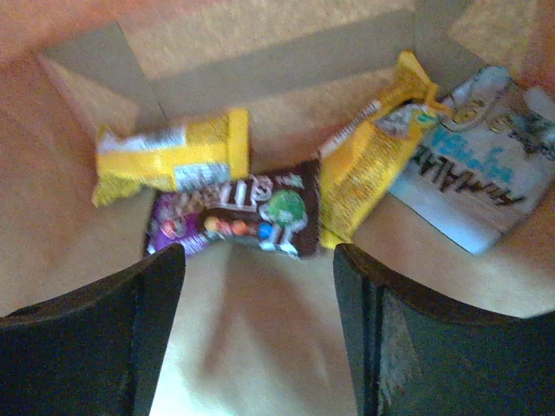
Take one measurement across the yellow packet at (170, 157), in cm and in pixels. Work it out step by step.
Real size ≈ 4.5 cm
Opposite edges: (166, 129), (175, 190)
Apparent size = √((175 − 166)² + (190 − 129)²) = 62 px
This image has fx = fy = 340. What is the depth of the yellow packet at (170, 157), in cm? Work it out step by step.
Distance = focal length × real size / apparent size = 340 × 4.5 / 62 = 24.7 cm
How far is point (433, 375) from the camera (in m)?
0.07
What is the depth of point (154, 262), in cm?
11.5
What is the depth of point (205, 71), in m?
0.23
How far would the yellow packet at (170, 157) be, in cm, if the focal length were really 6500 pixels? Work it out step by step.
Distance = focal length × real size / apparent size = 6500 × 4.5 / 62 = 471.8 cm
